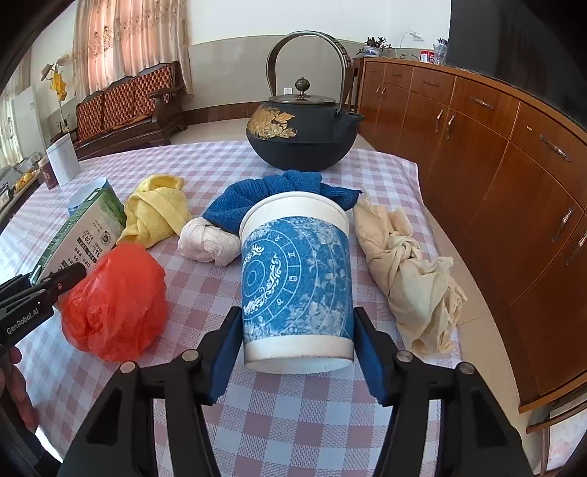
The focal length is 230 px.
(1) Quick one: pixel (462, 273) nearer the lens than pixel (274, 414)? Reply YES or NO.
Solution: NO
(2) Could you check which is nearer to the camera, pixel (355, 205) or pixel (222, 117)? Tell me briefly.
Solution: Looks like pixel (355, 205).
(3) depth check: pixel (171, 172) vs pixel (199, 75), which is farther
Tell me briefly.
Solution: Pixel (199, 75) is the farther one.
